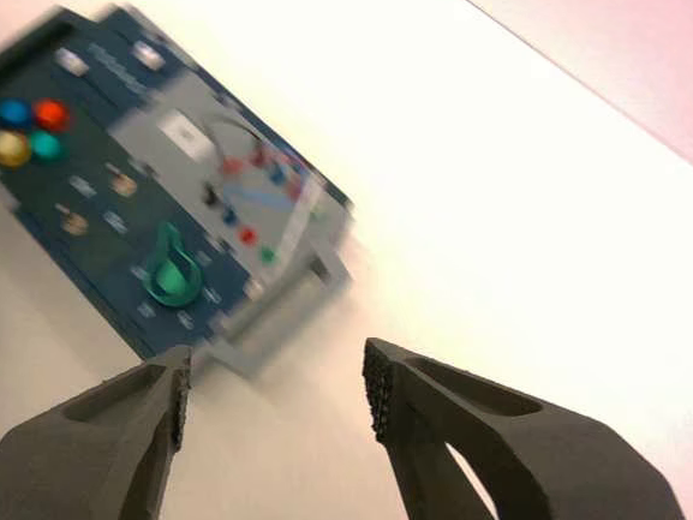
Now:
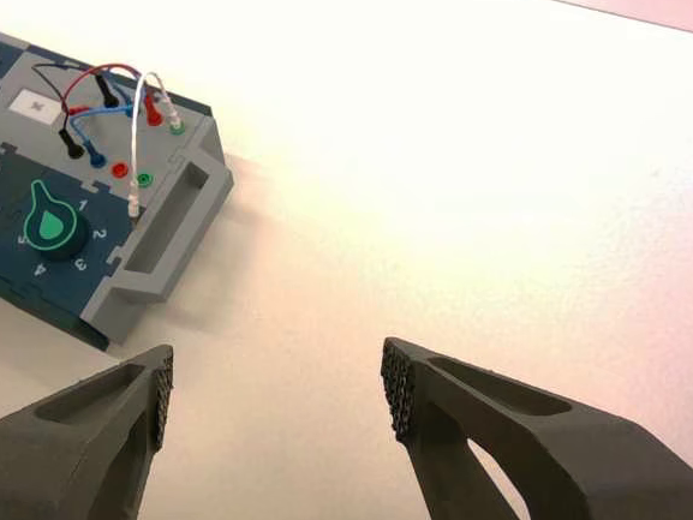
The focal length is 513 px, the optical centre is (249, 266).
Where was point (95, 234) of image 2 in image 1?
[209, 296]
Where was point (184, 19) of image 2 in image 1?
[344, 67]
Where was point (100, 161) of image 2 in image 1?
[231, 219]
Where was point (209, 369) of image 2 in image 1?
[261, 436]
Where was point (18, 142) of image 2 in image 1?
[159, 168]
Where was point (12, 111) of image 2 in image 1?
[162, 131]
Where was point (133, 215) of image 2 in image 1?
[250, 293]
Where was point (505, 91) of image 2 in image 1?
[631, 265]
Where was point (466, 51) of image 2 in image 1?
[609, 207]
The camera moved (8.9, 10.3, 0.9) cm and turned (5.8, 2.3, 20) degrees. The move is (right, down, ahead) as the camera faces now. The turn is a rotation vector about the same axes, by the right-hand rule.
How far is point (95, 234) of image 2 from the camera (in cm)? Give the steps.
Same point in image 1: (209, 296)
Lens distortion: small
With the camera's turn undone = (209, 296) rotated by (-5.8, -2.3, -20) degrees = (210, 363)
Disparity in y = 363 - 234 = 129 px
Pixels from centre = 363 - 266 = 97 px
Depth = (focal length · move down - pixels from centre · move ahead) / disparity = (513 · 10.3 - 97 · 0.9) / 129 = (5283.9 - 87.3) / 129 = 5196.6 / 129 = 40.3 cm
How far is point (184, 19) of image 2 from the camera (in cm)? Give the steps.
Same point in image 1: (344, 67)
Lens distortion: small
With the camera's turn undone = (344, 67) rotated by (-5.8, -2.3, -20) degrees = (258, 108)
Disparity in y = 108 - 19 = 89 px
Pixels from centre = 108 - 266 = -158 px
Depth = (focal length · move down - pixels from centre · move ahead) / disparity = (513 · 10.3 - (-158) · 0.9) / 89 = (5283.9 - (-142.2)) / 89 = 5426.1 / 89 = 61.0 cm
